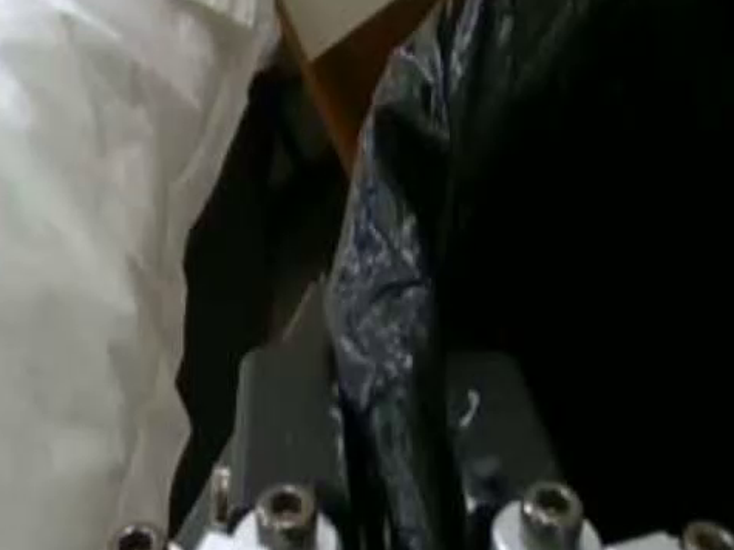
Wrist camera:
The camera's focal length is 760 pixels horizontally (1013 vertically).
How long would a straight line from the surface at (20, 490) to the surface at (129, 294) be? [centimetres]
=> 14 centimeters
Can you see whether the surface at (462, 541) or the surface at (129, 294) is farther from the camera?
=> The surface at (129, 294)
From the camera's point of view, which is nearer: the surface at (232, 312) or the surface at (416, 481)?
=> The surface at (416, 481)
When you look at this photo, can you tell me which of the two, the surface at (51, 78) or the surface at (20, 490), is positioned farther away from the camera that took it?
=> The surface at (51, 78)
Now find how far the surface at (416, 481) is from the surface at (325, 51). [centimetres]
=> 107 centimeters
